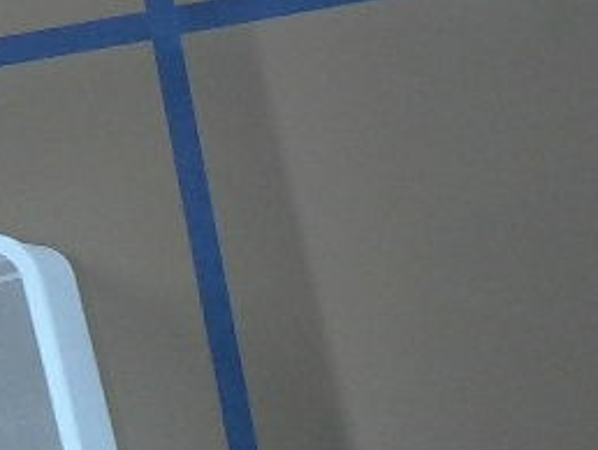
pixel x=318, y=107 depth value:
39 cm
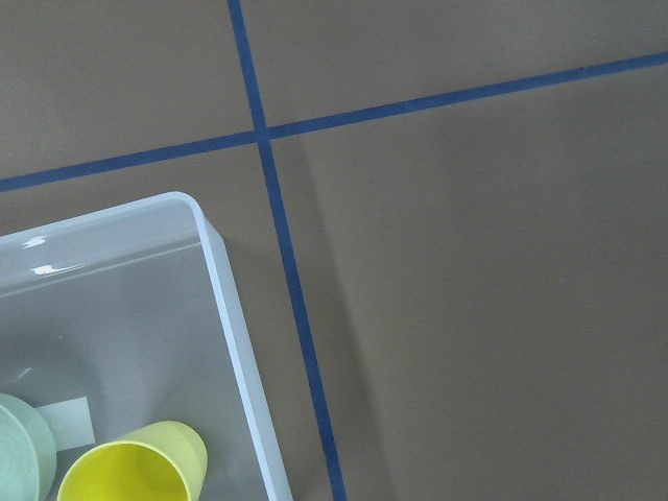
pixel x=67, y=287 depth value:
36 cm
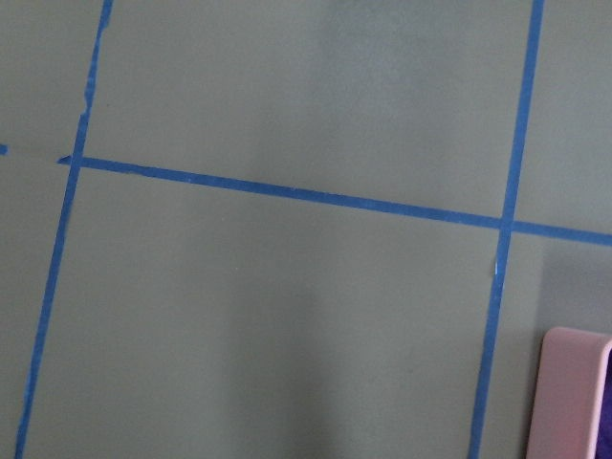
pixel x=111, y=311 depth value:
41 cm
